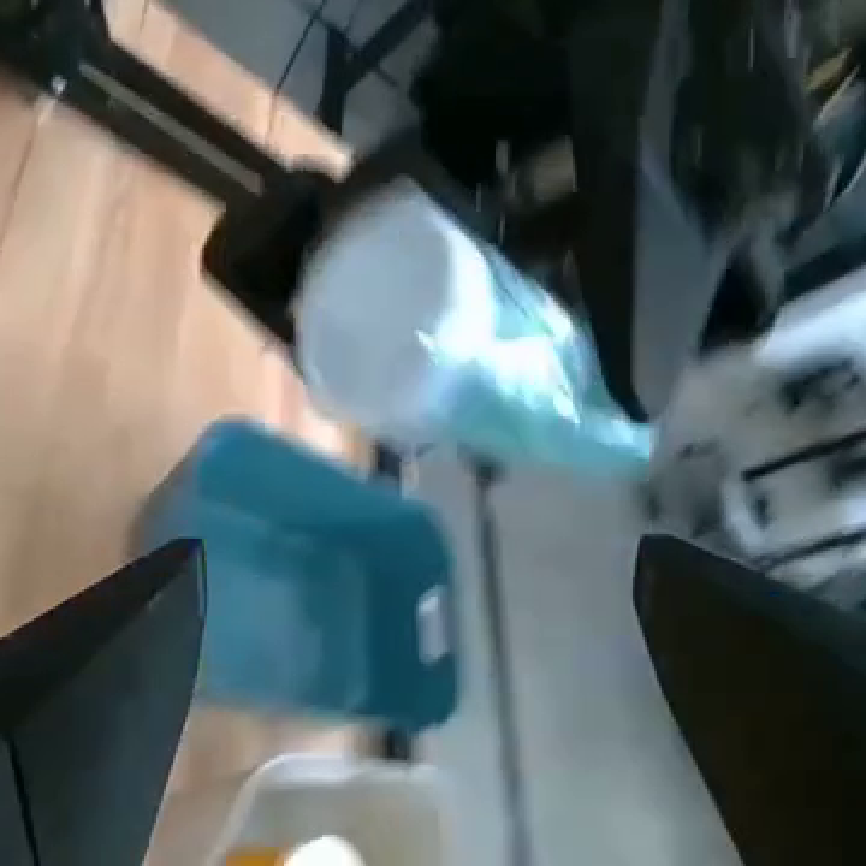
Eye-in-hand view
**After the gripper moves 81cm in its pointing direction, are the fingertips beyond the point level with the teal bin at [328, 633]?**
yes

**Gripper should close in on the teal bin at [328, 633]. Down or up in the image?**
down

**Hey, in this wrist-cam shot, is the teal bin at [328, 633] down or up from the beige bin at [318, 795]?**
up

